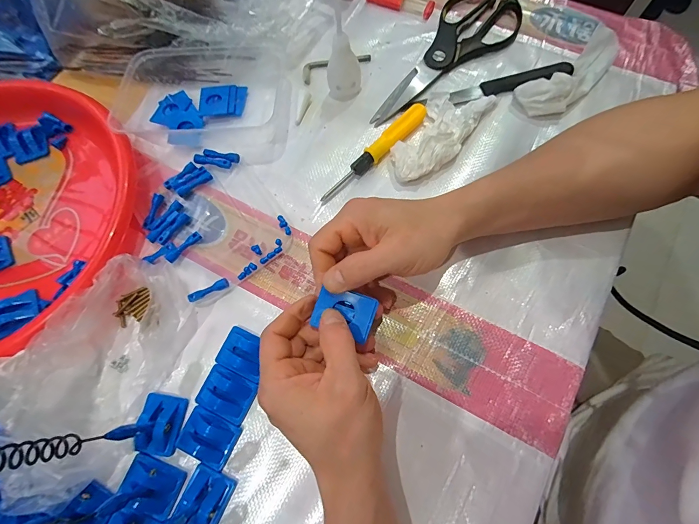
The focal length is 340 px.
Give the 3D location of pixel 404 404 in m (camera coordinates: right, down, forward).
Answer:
(0.045, 0.116, 0.271)

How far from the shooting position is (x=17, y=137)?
361 millimetres

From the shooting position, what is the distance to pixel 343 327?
228mm

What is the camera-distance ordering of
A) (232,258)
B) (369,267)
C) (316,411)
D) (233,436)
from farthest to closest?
(232,258), (233,436), (369,267), (316,411)

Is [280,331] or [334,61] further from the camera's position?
[334,61]

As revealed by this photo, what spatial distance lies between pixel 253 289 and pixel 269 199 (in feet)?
0.31

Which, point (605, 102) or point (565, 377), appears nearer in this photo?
point (565, 377)

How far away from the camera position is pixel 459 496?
0.816 ft

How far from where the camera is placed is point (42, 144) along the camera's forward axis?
0.37 meters

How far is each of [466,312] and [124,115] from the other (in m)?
0.42

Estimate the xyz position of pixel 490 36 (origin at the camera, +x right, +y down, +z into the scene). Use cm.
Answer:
(16.1, -25.9, 38.5)

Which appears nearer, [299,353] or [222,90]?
[299,353]

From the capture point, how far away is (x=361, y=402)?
0.20 metres

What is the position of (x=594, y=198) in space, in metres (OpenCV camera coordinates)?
(0.201, -0.052, 0.274)

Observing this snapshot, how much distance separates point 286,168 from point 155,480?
0.29 meters

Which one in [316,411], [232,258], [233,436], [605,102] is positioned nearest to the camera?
[316,411]

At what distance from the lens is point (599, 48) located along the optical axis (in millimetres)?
356

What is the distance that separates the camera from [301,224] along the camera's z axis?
1.077ft

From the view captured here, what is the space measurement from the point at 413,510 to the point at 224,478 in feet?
0.48

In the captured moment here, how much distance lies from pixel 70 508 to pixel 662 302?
1.76m

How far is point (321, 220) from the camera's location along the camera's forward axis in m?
0.33

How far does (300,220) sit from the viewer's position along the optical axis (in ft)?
1.08

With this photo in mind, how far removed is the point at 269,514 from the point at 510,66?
1.581ft
